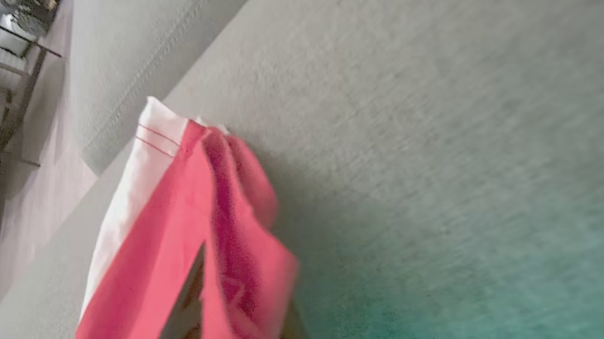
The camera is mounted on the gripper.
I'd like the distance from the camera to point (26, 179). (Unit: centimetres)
193.2 centimeters.

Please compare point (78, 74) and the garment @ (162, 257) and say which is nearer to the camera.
The garment @ (162, 257).

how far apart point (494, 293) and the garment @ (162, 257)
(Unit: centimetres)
10.1 centimeters.

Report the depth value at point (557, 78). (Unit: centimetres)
10.0 centimeters.

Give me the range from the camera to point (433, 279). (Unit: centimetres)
10.0 centimeters.

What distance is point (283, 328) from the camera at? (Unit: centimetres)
7.4 centimeters.

